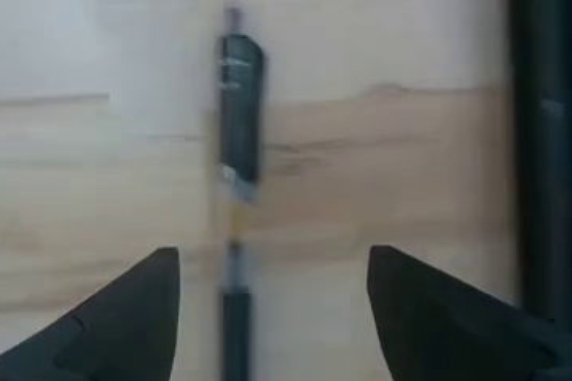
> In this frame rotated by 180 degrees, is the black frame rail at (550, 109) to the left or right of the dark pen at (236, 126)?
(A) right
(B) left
B
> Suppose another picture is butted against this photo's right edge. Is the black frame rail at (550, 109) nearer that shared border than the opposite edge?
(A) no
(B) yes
B
